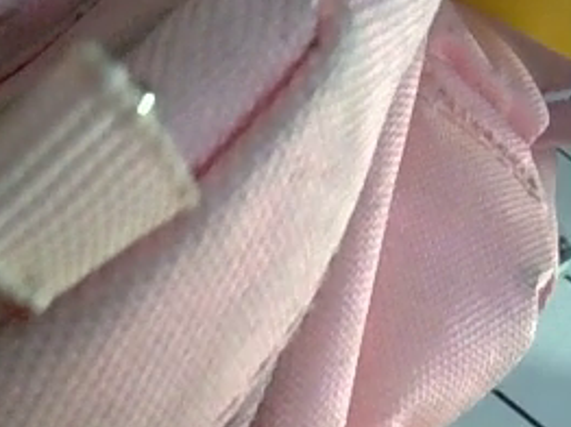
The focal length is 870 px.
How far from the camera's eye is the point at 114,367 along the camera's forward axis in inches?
2.46

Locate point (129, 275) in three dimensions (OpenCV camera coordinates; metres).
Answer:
(-0.012, 0.005, 0.063)

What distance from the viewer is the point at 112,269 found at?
0.063 metres

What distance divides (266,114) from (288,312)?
0.017m

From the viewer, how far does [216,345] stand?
0.223 feet

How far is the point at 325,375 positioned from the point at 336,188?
0.017m

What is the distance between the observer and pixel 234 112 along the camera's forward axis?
6.7cm

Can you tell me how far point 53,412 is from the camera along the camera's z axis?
0.198 feet

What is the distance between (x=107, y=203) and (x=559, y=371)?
1.118 feet

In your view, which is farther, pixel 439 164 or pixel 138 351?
pixel 439 164

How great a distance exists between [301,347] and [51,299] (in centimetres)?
2.5

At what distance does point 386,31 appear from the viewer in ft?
0.250

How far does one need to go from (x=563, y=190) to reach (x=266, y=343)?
1.400ft

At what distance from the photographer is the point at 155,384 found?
6.5 cm

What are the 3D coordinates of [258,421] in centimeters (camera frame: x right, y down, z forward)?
(-0.2, 1.9, 7.5)

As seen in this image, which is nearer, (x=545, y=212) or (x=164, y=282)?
(x=164, y=282)

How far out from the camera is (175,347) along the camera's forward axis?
65 mm

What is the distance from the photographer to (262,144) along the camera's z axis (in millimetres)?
68

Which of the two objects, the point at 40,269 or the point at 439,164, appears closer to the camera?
the point at 40,269

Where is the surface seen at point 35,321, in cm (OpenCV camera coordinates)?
(-1.8, 0.8, 6.1)
